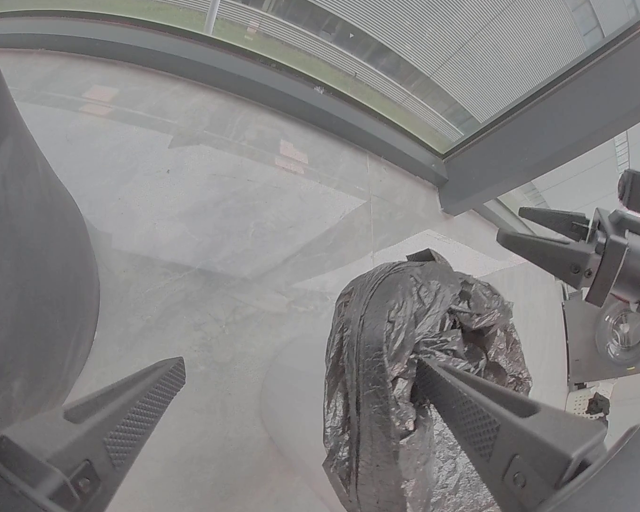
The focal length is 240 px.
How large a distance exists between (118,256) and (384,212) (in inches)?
18.15

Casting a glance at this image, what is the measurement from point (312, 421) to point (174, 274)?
0.277m

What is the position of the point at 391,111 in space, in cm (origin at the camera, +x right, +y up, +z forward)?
(17.9, 34.4, 52.6)

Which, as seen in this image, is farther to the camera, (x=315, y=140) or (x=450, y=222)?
(x=450, y=222)

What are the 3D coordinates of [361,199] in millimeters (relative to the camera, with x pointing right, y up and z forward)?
(82, 107, 465)

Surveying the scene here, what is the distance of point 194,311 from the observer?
0.281 metres

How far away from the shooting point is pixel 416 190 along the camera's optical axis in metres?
0.586

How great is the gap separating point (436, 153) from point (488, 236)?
0.374 m

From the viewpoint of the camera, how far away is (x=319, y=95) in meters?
0.443

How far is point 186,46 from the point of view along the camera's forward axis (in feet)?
1.020

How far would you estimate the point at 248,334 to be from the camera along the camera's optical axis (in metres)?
0.308

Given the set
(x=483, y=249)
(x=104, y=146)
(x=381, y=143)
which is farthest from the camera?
(x=483, y=249)

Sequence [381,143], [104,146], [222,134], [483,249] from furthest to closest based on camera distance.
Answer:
[483,249]
[381,143]
[222,134]
[104,146]

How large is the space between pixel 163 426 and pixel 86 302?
0.563ft

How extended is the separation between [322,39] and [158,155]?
1.218 ft

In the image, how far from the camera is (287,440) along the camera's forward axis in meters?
0.291

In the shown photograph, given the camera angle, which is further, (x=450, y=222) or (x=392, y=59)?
(x=450, y=222)

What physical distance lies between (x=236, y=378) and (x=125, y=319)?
0.156m

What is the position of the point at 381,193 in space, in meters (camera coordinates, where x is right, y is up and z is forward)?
(0.130, 0.130, 0.502)

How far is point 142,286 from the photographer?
255mm

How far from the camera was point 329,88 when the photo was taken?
46.0 cm

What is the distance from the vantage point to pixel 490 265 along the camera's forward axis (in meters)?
0.726
